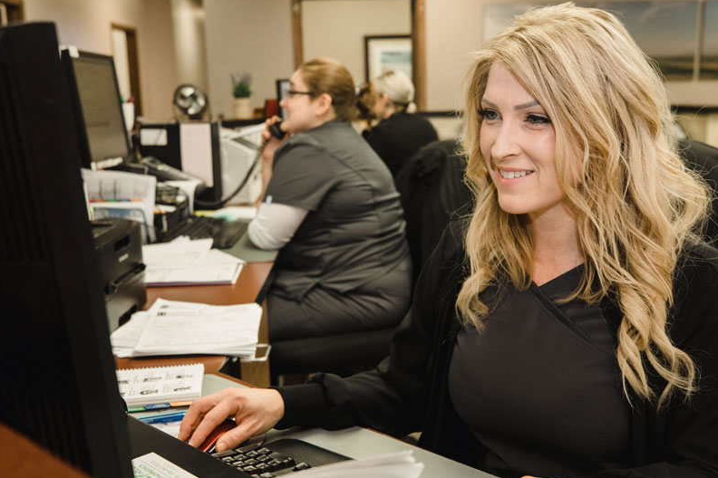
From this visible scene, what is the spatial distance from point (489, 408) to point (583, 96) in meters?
0.51

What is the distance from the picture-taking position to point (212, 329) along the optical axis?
1.66 meters

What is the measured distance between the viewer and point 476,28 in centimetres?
638

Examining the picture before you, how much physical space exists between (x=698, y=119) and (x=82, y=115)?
5146 millimetres

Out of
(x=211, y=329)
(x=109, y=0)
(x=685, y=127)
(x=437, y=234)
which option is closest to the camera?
(x=211, y=329)

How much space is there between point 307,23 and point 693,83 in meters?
4.81

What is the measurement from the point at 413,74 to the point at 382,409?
5.62 metres

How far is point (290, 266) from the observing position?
9.01 feet

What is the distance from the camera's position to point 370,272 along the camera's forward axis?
2.65m

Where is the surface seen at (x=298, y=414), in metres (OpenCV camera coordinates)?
(-0.10, 0.28, 1.12)

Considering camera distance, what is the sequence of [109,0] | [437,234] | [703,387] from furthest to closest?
[109,0] > [437,234] > [703,387]

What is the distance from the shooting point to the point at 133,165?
125 inches

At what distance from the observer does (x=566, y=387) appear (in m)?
1.09

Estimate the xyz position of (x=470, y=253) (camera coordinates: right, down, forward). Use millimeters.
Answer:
(203, 26, 1288)

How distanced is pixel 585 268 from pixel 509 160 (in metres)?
0.22

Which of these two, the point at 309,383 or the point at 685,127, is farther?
the point at 685,127

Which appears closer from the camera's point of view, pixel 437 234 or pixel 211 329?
pixel 211 329

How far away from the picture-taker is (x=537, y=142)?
1.14 meters

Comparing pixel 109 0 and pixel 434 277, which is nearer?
pixel 434 277

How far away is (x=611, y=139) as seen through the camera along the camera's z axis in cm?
110

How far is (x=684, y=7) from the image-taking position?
6.28 metres

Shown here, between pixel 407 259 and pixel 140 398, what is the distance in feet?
5.55

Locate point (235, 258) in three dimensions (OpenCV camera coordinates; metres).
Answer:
(-0.43, 0.07, 2.48)
